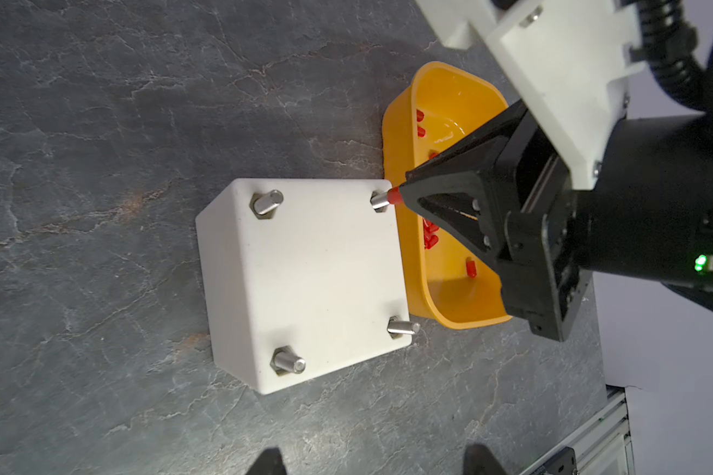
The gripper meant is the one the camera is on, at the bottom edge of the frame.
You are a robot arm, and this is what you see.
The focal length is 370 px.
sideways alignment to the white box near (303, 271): left: 0.036 m
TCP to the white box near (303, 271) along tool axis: 0.121 m
